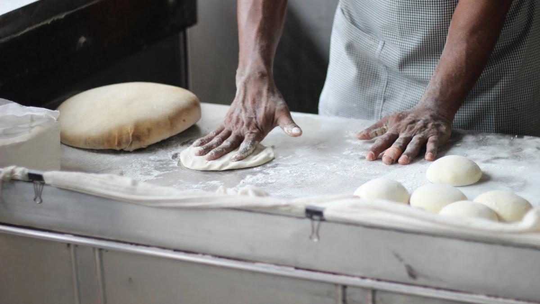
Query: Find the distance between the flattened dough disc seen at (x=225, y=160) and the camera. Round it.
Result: 1.7 m
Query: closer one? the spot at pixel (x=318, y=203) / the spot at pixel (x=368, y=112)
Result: The spot at pixel (x=318, y=203)
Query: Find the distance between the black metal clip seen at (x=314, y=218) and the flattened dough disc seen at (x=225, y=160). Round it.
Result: 0.4 m
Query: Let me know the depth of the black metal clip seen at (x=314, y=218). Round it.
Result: 1.3 m
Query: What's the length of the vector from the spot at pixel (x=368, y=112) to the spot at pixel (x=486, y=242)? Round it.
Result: 0.9 m
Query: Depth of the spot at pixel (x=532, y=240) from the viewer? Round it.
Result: 1.2 m
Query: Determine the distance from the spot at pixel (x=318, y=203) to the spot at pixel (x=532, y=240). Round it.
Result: 0.3 m
